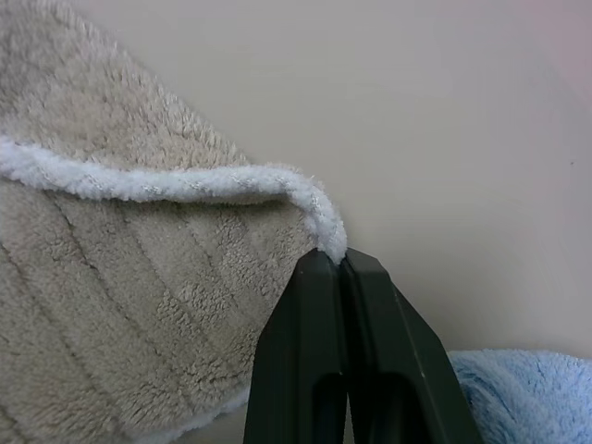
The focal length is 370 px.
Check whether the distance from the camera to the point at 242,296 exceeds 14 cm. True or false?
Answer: false
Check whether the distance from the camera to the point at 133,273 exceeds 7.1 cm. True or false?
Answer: true
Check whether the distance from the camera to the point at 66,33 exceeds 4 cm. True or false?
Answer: true
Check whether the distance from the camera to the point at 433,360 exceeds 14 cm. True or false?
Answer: false
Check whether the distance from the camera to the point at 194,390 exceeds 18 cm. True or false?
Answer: false
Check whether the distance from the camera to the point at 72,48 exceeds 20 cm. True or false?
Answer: false
